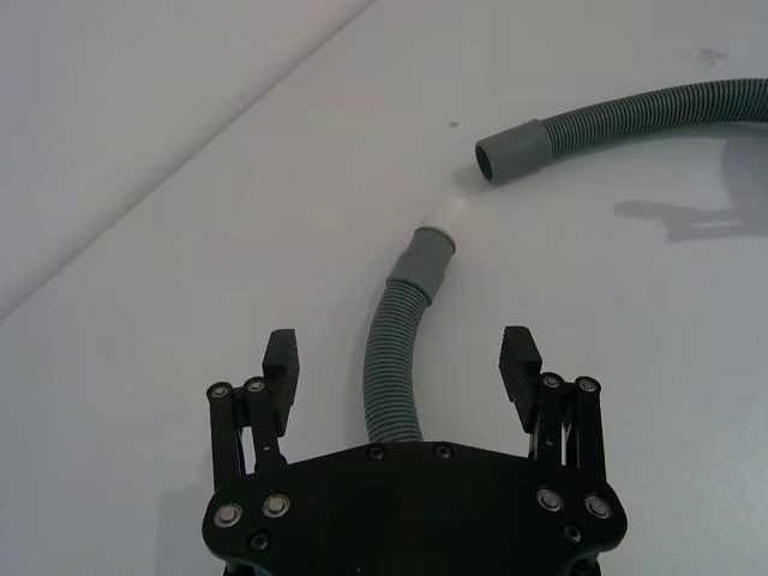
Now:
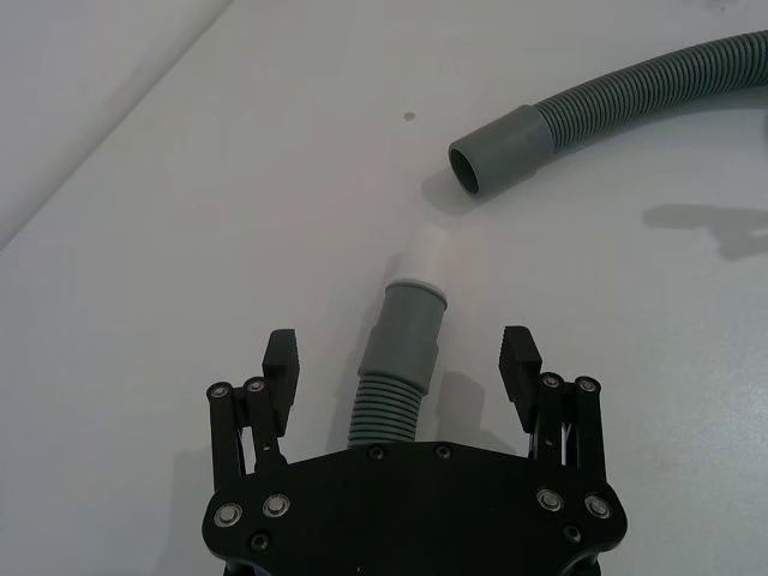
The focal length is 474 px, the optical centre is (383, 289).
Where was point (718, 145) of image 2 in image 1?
[685, 163]
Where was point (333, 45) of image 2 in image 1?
[405, 71]
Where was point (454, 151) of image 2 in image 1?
[478, 147]
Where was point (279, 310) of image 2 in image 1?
[343, 239]
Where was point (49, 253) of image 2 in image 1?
[199, 191]
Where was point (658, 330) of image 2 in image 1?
[605, 281]
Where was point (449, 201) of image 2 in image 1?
[471, 183]
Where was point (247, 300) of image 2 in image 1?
[324, 231]
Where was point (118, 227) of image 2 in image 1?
[244, 179]
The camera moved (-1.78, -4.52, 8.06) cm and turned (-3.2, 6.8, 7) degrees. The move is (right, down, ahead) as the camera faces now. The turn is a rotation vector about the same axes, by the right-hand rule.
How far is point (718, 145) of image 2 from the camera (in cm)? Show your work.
In image 1: (685, 163)
Lens distortion: small
Without the rotation = (685, 163) rotated by (3.2, -6.8, -7) degrees = (598, 112)
Shift in x = 598 - 718 = -120 px
Pixels from centre = 598 - 383 = 215 px
Depth = (focal length * move right - pixels from centre * move ahead) / shift = (474 * (-1.78) - 215 * 8.06) / (-120) = (-843.72 - 1732.9) / (-120) = -2576.62 / (-120) = 21.5 cm
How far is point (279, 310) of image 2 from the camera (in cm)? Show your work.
In image 1: (343, 239)
Lens distortion: small
Without the rotation = (343, 239) rotated by (3.2, -6.8, -7) degrees = (277, 220)
Shift in y = 220 - 310 = -90 px
Pixels from centre = 220 - 289 = -69 px
Depth = (focal length * move down - pixels from centre * move ahead) / shift = (474 * (-4.52) - (-69) * 8.06) / (-90) = (-2142.48 - (-556.14)) / (-90) = -1586.34 / (-90) = 17.6 cm
